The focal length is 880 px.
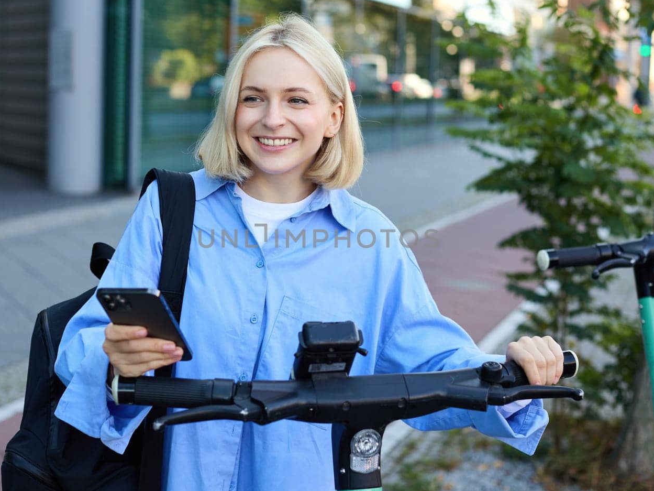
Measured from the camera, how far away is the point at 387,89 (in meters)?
17.4

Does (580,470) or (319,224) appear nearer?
(319,224)

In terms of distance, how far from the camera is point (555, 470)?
4205 millimetres

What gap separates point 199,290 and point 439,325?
20.1 inches

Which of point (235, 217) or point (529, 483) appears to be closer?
point (235, 217)

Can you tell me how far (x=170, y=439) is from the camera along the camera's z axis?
1828 millimetres

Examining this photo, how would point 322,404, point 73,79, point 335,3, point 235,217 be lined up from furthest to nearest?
1. point 335,3
2. point 73,79
3. point 235,217
4. point 322,404

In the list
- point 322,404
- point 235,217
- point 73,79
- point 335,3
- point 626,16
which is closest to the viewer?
point 322,404

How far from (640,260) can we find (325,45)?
107 cm

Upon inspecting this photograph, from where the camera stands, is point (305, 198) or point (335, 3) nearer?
point (305, 198)

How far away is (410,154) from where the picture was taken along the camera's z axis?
17.8m

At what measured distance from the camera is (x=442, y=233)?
1005 cm

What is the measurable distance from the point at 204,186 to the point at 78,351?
46 centimetres

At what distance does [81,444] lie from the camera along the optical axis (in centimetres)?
174

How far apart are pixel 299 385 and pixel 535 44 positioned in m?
4.01

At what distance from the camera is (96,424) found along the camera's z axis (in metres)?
1.62

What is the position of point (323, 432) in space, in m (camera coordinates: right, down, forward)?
(-0.01, 0.40, 1.87)

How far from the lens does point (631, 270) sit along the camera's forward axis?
887 centimetres

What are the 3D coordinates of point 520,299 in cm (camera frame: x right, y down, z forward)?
(164, 46, 747)

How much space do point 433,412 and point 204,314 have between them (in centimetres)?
57

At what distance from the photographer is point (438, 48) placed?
19765mm

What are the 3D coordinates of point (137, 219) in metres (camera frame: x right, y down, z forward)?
(-0.39, -0.05, 1.80)

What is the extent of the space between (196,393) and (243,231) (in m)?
0.58
